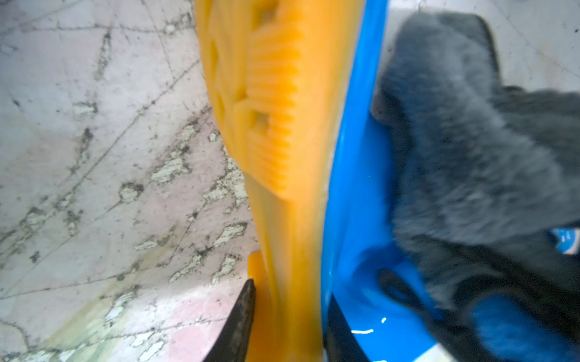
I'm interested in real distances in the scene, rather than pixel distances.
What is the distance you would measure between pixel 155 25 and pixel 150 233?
9.1cm

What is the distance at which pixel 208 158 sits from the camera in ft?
0.34

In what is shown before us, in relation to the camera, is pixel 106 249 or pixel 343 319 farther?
pixel 106 249

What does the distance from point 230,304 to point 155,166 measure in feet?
0.28

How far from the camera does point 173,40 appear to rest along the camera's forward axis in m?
0.09

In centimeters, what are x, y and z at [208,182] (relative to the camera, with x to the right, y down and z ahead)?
(-4.0, 0.3, 10.7)

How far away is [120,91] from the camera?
90mm

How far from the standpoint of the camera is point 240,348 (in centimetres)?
6.6

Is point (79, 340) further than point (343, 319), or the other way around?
point (79, 340)

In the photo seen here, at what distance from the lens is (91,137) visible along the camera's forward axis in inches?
3.51

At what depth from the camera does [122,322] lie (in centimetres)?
10.5

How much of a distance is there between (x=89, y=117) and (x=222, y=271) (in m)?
0.09

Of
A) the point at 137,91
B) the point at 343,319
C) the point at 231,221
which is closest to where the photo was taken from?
the point at 343,319

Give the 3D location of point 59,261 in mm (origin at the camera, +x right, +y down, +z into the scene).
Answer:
(-104, 37, 93)

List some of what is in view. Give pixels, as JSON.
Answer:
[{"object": "orange sole", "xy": [276, 125]}]

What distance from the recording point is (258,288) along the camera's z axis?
0.09 m

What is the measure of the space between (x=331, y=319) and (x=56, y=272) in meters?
0.12

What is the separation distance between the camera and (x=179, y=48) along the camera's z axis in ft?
0.31
